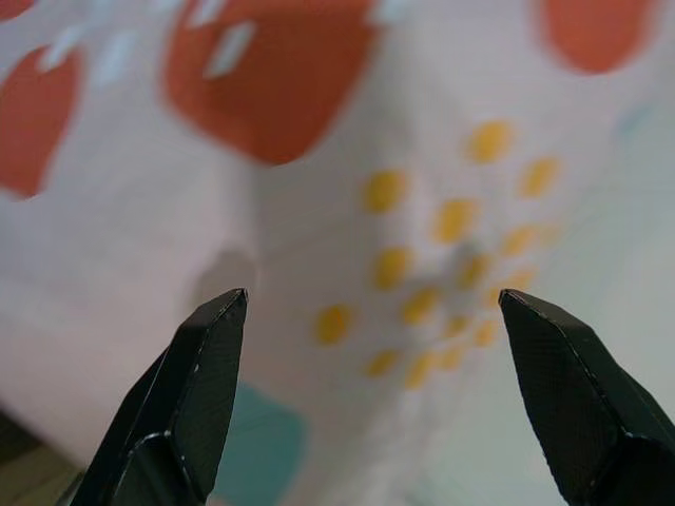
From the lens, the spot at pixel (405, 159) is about 0.171 metres away.
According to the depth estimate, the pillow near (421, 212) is 0.181 metres from the camera.
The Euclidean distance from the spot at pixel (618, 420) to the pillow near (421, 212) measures 0.121 metres.
